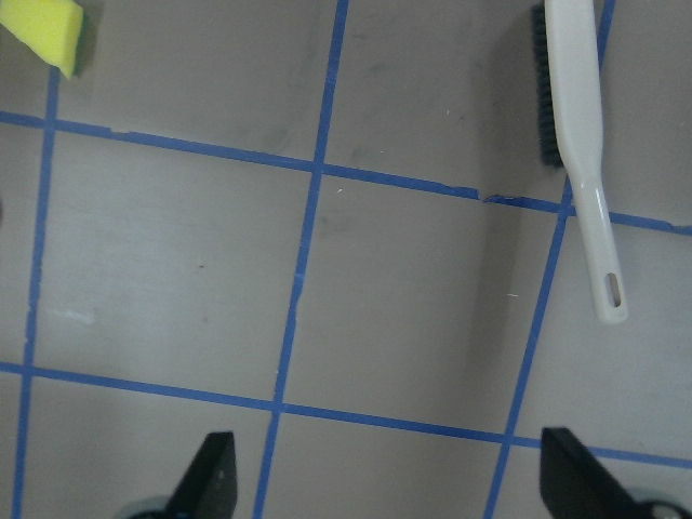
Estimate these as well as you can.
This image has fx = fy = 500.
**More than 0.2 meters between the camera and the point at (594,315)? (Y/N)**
Y

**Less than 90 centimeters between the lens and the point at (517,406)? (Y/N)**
Y

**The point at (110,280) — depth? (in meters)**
Depth: 0.476 meters.

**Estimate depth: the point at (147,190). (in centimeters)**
The camera is 46.4 centimeters from the point at (147,190).

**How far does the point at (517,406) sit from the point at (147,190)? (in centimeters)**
About 41.9 centimeters apart.

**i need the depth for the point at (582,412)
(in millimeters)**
It's 512 millimeters away.

